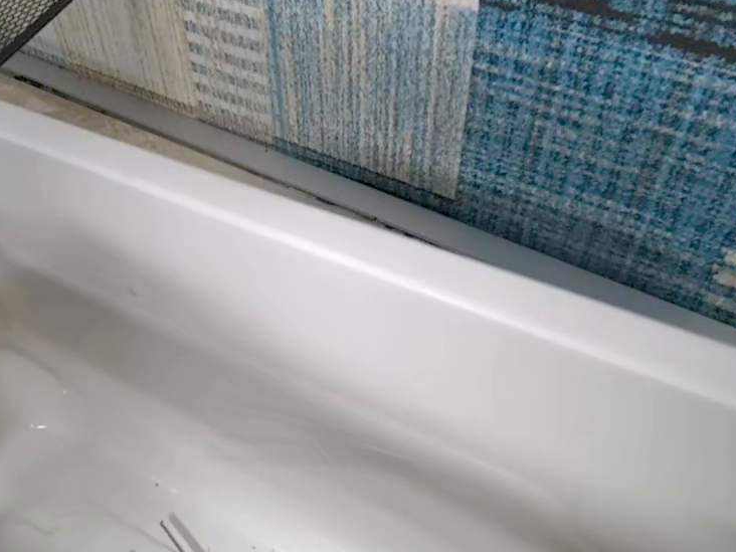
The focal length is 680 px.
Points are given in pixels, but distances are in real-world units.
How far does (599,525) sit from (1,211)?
193mm

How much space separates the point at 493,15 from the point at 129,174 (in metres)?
0.221

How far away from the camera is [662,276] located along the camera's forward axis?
0.378 metres

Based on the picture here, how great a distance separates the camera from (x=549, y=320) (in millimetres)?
138

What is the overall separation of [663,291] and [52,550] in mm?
328

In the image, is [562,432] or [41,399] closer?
[562,432]

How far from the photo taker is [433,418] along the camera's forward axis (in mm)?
168

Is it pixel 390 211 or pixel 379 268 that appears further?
pixel 390 211

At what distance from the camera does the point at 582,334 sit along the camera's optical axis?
136mm

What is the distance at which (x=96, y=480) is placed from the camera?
29.5 cm

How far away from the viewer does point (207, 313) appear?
0.625 feet

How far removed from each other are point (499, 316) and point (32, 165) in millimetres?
134

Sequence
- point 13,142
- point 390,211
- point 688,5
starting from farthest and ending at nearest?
1. point 390,211
2. point 688,5
3. point 13,142

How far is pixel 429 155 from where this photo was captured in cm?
40.7

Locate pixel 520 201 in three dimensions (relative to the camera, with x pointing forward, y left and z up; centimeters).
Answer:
(39.4, -8.2, 3.7)

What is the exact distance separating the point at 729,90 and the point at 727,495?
217 mm

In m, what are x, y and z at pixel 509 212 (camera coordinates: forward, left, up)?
(0.401, -0.078, 0.032)

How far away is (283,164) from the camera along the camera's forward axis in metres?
0.456

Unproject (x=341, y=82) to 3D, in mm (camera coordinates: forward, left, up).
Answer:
(405, 18, 104)

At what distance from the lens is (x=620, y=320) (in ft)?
0.454

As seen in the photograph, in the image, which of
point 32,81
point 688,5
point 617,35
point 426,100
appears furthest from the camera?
point 32,81

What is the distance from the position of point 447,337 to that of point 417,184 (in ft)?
0.930

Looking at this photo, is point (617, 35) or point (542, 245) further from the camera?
point (542, 245)
